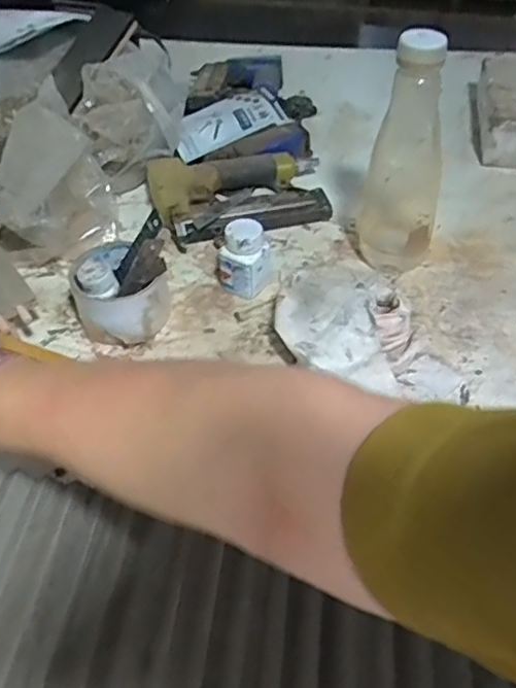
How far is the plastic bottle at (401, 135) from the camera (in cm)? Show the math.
Edges: (434, 29), (386, 270)
True size ≈ 24.0 cm
Size in the image = sqrt((434 - 386)^2 + (270 - 29)^2) = 246 px
Focal length ≈ 610 px
Depth = focal length * true size / size in the image = 610 * 24.0 / 246 = 59.5 cm
